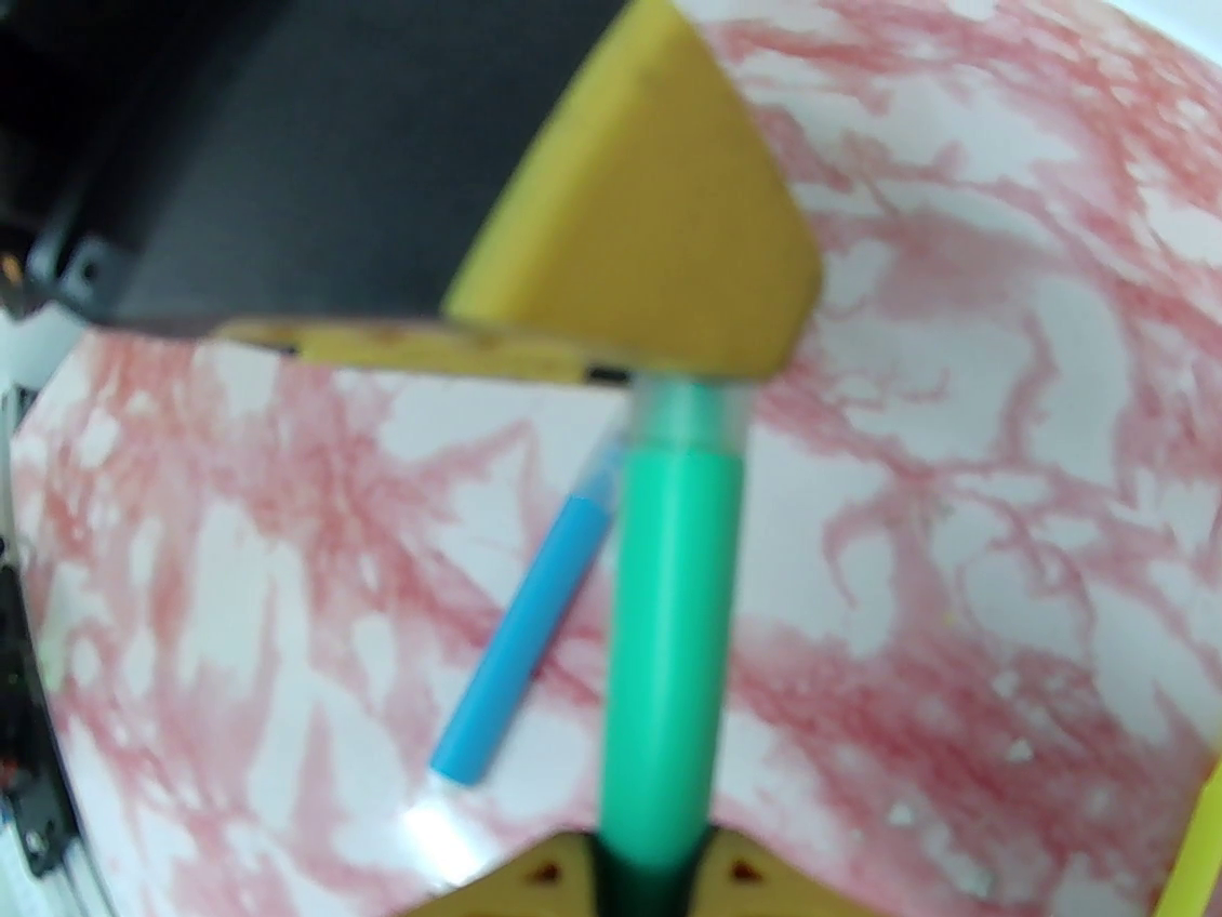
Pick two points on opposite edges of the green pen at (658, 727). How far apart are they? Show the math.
Actual span ~ 1.3 cm
Endpoints: (607, 723), (718, 733)
Span in the image = sqrt((718 - 607)**2 + (733 - 723)**2) = 111 px
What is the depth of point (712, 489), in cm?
7.7
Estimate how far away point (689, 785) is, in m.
0.082
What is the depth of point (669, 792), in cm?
8.1
